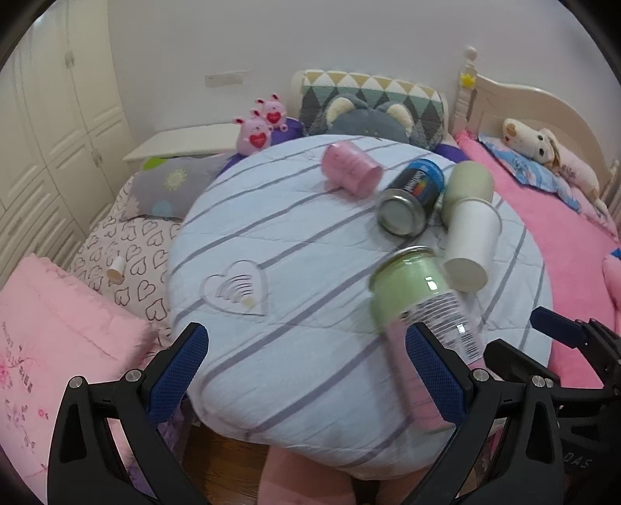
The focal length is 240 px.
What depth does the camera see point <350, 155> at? Approximately 11.4 in.
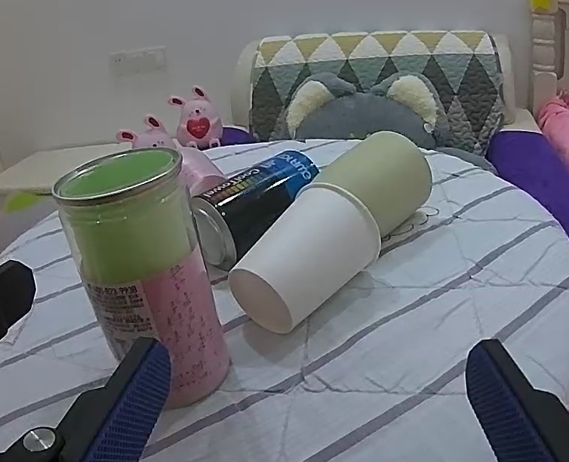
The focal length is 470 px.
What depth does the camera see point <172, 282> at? Approximately 8.4 in.
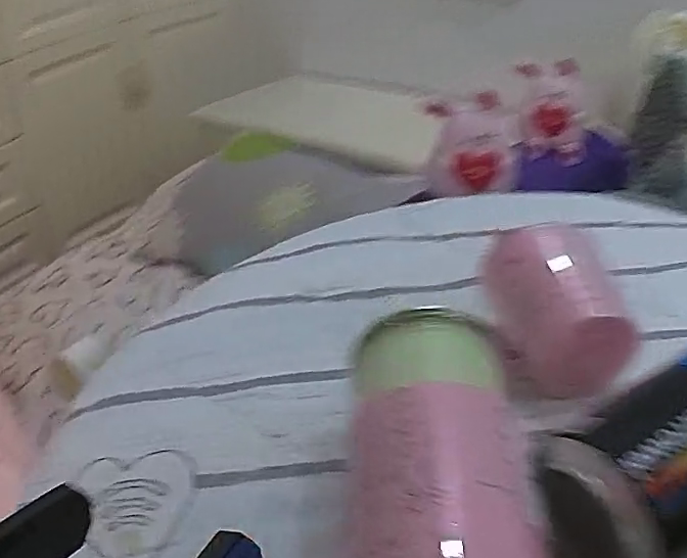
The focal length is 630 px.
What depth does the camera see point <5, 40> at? Approximately 58.1 in.
